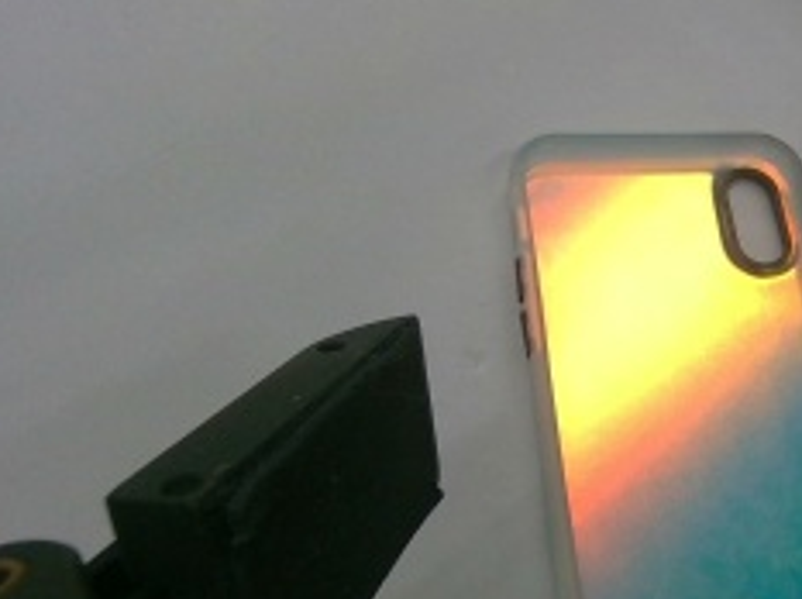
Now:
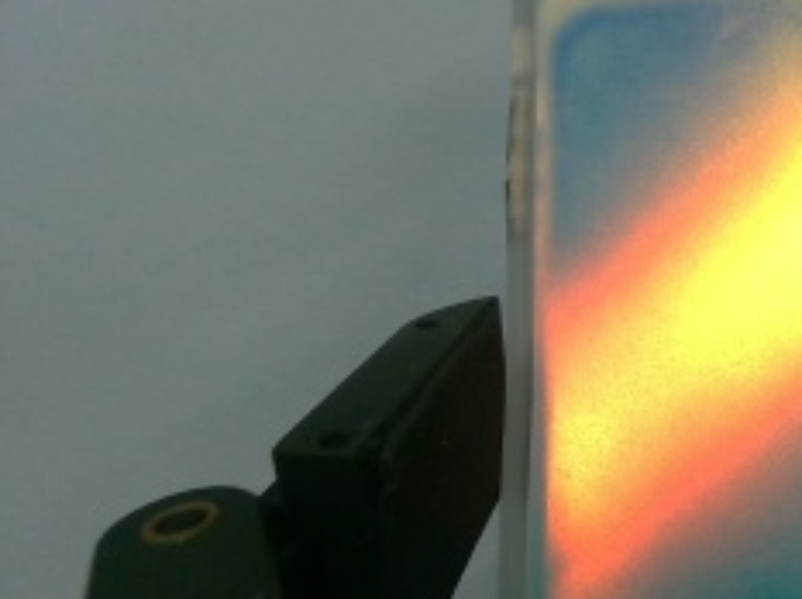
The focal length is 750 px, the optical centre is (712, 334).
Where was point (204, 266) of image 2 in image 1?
[148, 249]
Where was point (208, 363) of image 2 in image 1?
[156, 350]
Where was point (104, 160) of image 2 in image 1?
[22, 130]
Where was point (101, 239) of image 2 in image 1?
[22, 215]
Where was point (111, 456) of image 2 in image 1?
[44, 447]
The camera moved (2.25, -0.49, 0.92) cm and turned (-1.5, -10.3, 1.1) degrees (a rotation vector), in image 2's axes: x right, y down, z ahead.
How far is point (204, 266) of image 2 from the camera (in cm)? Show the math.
Match in image 1: (148, 249)
Lens distortion: small
Corrected for the turn = (148, 249) rotated by (1.5, 10.3, -1.1) degrees = (333, 248)
Parallax in x = 333 - 204 = 129 px
Pixels from centre = 333 - 712 = -379 px
Depth = (focal length * move right - pixels from centre * move ahead) / parallax = (750 * 2.25 - (-379) * 0.92) / 129 = (1687.5 - (-348.68)) / 129 = 2036.18 / 129 = 15.8 cm
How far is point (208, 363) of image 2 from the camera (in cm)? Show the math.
Match in image 1: (156, 350)
Lens distortion: small
Corrected for the turn = (156, 350) rotated by (1.5, 10.3, -1.1) degrees = (342, 338)
Parallax in x = 342 - 208 = 134 px
Pixels from centre = 342 - 712 = -370 px
Depth = (focal length * move right - pixels from centre * move ahead) / parallax = (750 * 2.25 - (-370) * 0.92) / 134 = (1687.5 - (-340.4)) / 134 = 2027.9 / 134 = 15.1 cm
